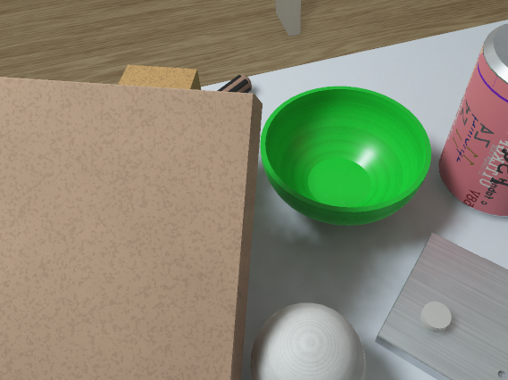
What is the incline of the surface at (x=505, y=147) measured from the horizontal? roughly 90°
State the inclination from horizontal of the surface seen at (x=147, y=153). roughly 39°
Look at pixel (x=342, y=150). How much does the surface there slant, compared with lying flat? roughly 31°
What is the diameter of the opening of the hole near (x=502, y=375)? roughly 0.4 cm
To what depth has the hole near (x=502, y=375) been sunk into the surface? roughly 0.3 cm
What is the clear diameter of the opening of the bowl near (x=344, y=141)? roughly 10.3 cm
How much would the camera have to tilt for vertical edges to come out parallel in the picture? roughly 53°
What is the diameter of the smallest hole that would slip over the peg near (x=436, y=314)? roughly 1.5 cm
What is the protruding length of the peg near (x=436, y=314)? roughly 0.6 cm
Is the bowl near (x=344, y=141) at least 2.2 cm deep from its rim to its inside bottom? yes
